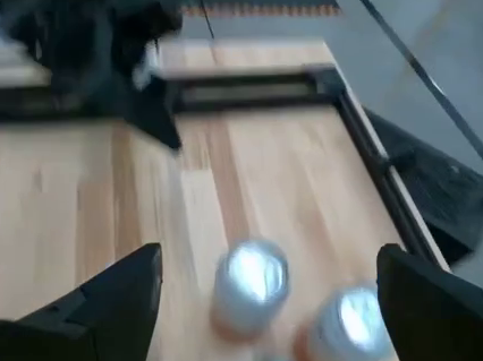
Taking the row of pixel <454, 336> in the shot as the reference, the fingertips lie above it.
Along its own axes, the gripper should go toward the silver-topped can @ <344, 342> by 2.9 inches to the right and 5.8 inches down.
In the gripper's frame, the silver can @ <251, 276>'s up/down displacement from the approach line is 4.1 inches down.
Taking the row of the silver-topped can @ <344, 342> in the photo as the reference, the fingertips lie above it.
